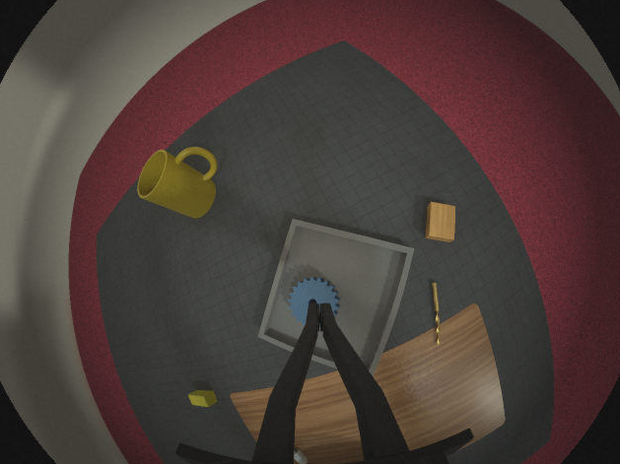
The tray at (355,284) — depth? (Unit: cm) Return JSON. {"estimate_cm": 21.1}
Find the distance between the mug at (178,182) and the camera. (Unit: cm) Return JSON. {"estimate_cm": 22.3}
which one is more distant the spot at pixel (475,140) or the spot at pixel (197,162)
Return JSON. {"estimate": "spot at pixel (475,140)"}
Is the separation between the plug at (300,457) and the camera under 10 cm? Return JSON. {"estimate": false}
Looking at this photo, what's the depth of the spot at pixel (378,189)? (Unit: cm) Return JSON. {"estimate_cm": 22.7}
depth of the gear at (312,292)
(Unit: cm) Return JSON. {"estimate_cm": 20.5}
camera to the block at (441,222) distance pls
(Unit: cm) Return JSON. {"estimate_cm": 18.7}
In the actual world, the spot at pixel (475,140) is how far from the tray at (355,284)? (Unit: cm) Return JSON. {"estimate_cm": 112.1}
